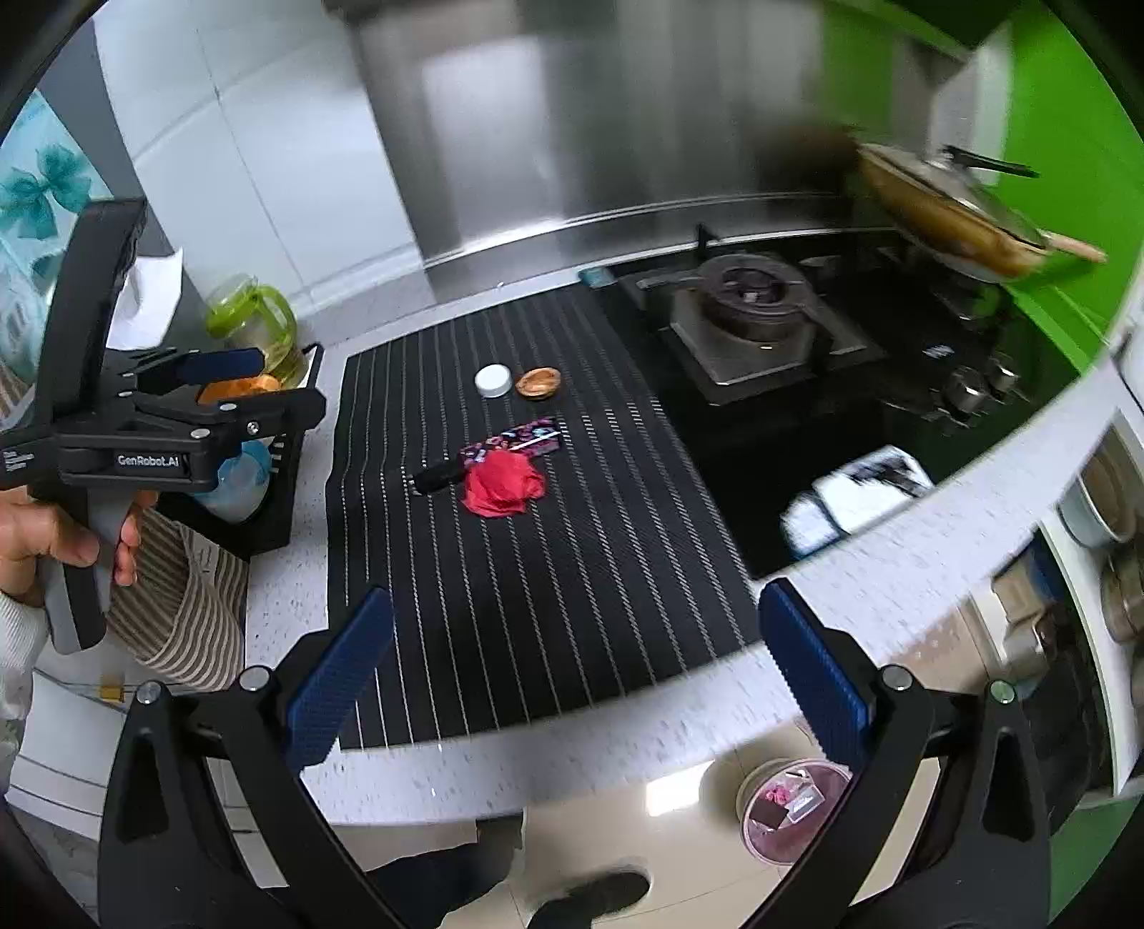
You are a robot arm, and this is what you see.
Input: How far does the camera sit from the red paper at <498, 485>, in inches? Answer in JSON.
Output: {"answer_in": 11.7}
